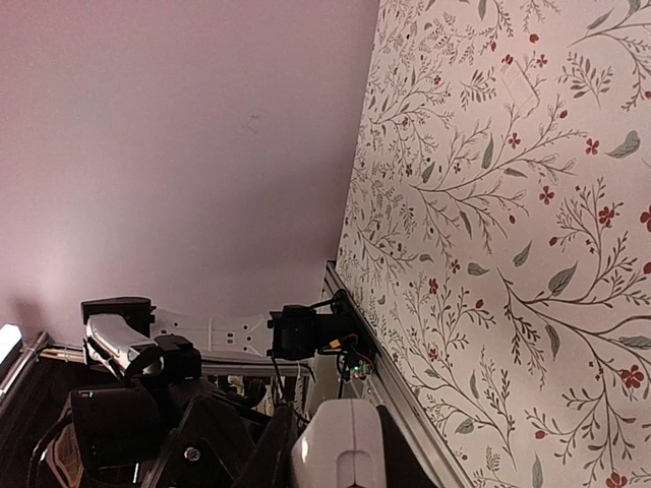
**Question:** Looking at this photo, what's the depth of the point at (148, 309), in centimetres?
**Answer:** approx. 46.5 centimetres

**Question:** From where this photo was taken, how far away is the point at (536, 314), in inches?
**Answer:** approx. 9.1 inches

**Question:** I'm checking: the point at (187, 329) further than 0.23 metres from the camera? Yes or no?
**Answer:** yes

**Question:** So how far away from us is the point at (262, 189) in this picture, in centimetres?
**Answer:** approx. 70.2 centimetres

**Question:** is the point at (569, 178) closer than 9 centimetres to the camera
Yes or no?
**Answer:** no

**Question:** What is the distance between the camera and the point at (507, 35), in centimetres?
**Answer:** approx. 26.0 centimetres

